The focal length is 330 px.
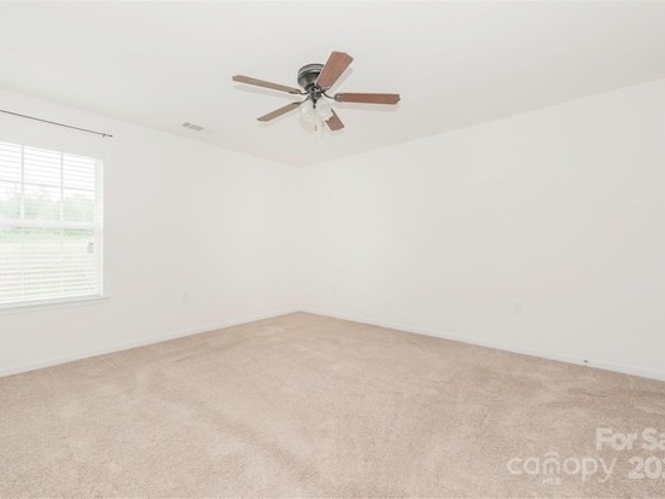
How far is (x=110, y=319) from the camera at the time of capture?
3687mm

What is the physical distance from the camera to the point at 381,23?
2.10m

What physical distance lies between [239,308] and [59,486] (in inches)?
132

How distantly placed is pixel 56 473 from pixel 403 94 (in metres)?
3.62

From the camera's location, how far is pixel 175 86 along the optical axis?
115 inches

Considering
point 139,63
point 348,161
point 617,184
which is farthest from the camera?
point 348,161

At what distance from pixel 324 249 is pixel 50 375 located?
3711mm

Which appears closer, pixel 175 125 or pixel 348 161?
pixel 175 125

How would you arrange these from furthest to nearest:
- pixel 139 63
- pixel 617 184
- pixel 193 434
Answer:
pixel 617 184
pixel 139 63
pixel 193 434

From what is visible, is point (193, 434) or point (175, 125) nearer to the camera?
point (193, 434)

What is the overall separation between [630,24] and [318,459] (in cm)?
333

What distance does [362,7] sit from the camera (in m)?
1.96

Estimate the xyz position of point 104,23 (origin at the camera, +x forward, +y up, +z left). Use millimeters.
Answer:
(2118, 1455, 1468)

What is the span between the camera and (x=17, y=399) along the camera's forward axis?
2.55 metres

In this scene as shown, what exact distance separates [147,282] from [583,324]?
478cm

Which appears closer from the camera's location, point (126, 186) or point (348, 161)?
point (126, 186)

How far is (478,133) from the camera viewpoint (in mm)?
3833

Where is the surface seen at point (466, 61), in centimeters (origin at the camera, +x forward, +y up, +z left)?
(251, 145, -103)

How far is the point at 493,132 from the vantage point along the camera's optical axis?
373 cm

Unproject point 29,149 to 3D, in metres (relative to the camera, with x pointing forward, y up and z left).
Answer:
(3.16, 0.96, 2.91)

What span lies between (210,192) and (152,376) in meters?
2.55

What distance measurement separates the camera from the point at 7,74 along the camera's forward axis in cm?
274

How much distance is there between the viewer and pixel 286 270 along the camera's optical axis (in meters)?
5.72
